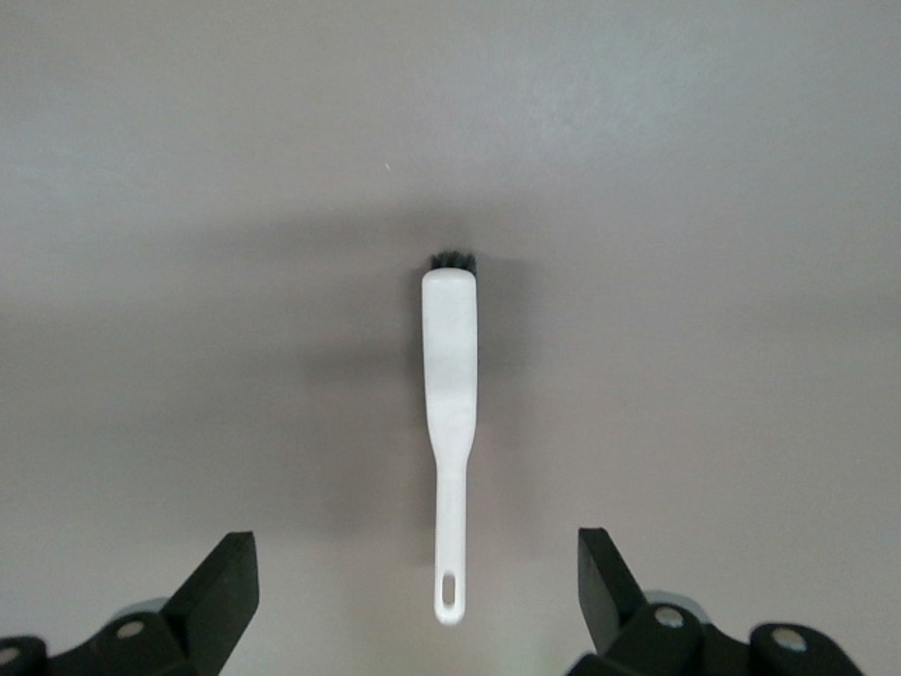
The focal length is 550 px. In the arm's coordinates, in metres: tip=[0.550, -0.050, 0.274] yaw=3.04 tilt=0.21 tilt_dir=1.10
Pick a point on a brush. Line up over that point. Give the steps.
Brush: at (451, 423)
Where the gripper would land: (460, 321)
Error right in the picture: about -0.007 m
Error up in the picture: about -0.081 m
Picture right, in the arm's axes = (cos(yaw), sin(yaw)) = (cos(3.04), sin(3.04)) = (-0.995, 0.101)
Picture up, in the arm's axes = (-sin(yaw), cos(yaw)) = (-0.101, -0.995)
Move = error right * picture right + error up * picture up = -0.007 * (-0.995, 0.101) + (-0.081) * (-0.101, -0.995) = (0.015, 0.080) m
Target = tip + move = (0.550, -0.050) + (0.015, 0.080) = (0.565, 0.030) m
Length of the move = sqrt(0.015^2 + 0.080^2) = 0.081 m
Lined up to begin with (within 0.02 m)? 0.081 >= 0.02, so no
